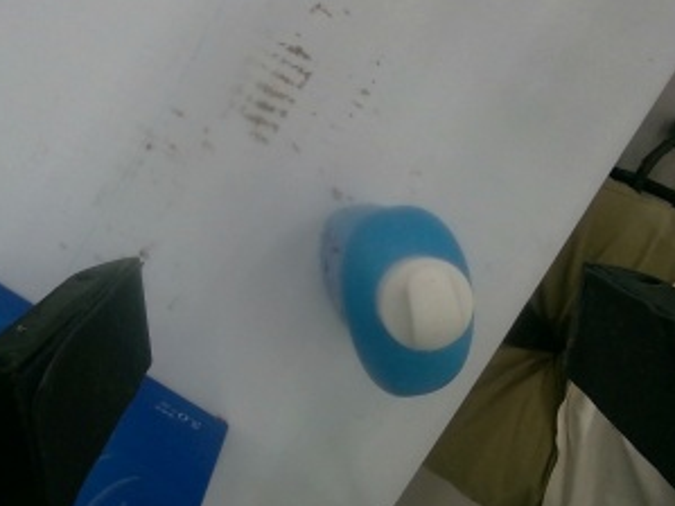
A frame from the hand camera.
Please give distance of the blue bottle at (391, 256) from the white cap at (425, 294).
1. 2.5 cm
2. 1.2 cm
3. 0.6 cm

1

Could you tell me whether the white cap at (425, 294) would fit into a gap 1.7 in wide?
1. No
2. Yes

2

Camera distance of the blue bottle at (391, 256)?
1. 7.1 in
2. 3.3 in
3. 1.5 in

1

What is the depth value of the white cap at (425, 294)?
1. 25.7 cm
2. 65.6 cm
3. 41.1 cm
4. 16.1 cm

4

